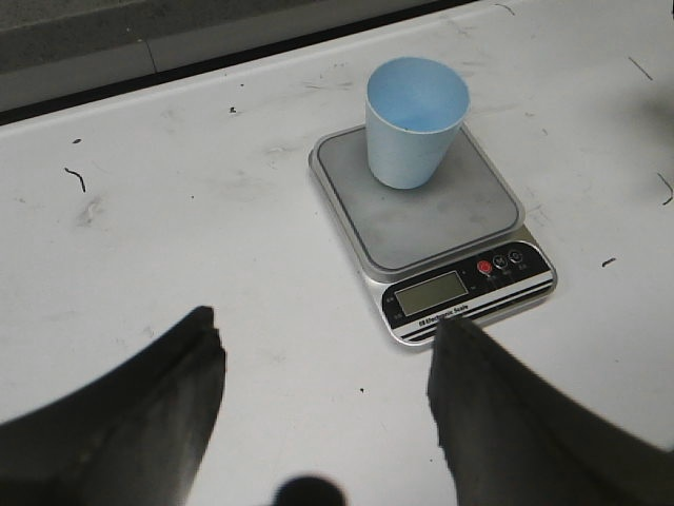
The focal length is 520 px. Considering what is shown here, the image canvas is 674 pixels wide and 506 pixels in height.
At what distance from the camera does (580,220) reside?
1.531ft

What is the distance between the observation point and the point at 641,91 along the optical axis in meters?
0.558

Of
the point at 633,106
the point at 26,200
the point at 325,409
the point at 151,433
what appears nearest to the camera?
the point at 151,433

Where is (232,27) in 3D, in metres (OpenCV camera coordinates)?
(-0.106, -0.202, 0.521)

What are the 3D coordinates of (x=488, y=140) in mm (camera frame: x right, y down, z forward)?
(149, -88, 513)

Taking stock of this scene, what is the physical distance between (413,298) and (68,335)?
0.262 meters

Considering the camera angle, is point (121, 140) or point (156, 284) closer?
point (156, 284)

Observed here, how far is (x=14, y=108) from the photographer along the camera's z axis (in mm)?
500

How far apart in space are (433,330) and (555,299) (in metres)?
0.115

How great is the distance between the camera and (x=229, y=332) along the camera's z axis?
15.67 inches

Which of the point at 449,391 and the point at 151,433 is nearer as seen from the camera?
the point at 151,433

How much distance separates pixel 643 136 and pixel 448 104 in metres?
0.260

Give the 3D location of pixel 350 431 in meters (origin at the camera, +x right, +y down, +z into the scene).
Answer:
(0.009, 0.141, 0.363)

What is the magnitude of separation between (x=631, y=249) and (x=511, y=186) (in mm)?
114

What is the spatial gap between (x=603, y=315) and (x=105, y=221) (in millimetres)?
420

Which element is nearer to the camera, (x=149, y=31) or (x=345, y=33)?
(x=149, y=31)

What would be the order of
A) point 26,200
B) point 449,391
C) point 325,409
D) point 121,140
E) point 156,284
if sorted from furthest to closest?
point 121,140 → point 26,200 → point 156,284 → point 325,409 → point 449,391

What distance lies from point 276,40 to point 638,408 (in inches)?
18.72

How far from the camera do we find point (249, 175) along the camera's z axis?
0.477 meters

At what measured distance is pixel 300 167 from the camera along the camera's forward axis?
48.5 centimetres

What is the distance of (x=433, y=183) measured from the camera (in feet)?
1.425

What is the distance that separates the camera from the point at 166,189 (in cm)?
46.5

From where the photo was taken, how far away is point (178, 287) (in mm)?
416
